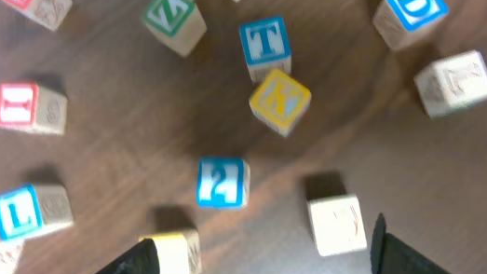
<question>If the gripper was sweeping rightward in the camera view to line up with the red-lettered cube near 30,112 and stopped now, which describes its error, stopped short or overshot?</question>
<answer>overshot</answer>
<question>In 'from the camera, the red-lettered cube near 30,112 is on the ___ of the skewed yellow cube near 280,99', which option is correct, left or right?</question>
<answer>left</answer>
